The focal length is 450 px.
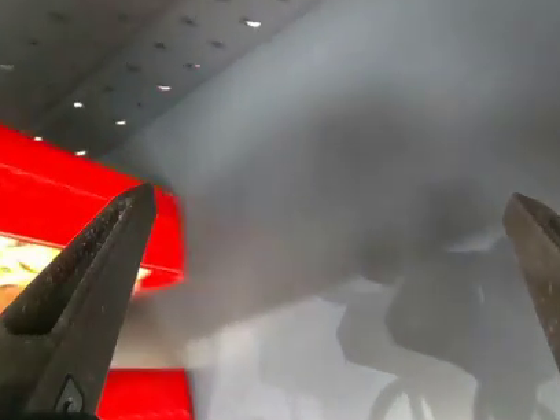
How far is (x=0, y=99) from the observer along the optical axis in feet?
0.959

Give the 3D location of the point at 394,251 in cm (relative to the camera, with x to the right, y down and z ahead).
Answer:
(5.2, 1.9, 19.8)

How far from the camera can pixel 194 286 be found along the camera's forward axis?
259mm

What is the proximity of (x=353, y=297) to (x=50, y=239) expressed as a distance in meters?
0.138

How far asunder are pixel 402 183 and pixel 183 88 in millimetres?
166

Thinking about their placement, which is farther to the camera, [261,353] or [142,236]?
[261,353]

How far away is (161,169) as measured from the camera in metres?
0.302

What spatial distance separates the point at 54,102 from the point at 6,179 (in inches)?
4.81

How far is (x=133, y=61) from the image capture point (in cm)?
27.6

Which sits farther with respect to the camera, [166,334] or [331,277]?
[166,334]

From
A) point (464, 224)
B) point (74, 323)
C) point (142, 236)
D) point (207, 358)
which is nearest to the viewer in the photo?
point (74, 323)

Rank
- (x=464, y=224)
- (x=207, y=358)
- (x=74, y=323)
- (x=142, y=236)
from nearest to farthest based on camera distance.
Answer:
(x=74, y=323) → (x=142, y=236) → (x=464, y=224) → (x=207, y=358)

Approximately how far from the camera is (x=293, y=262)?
0.743 feet

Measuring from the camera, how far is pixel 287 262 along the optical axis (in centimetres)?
22.9

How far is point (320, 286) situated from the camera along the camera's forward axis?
0.214 meters

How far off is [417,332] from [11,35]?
259mm

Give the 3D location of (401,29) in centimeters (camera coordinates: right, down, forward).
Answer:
(6.3, -9.2, 23.0)

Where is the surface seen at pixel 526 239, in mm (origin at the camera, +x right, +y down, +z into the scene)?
(64, 8, 114)

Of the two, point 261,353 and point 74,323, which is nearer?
point 74,323

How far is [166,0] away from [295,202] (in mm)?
126

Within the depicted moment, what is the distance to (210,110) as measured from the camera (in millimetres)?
289

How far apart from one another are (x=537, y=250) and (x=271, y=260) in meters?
0.144

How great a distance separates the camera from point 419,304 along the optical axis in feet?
0.608
